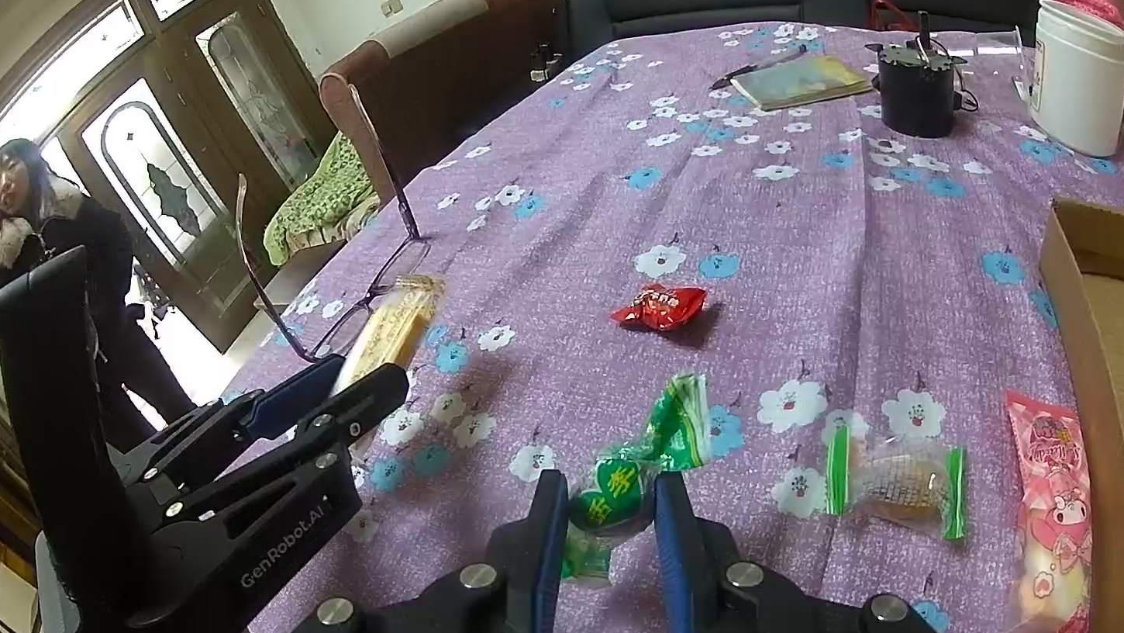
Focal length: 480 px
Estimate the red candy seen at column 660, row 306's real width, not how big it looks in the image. ~2.2 cm
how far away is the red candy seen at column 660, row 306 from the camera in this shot ~20.5 cm
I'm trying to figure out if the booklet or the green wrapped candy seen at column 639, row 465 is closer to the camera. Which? the green wrapped candy
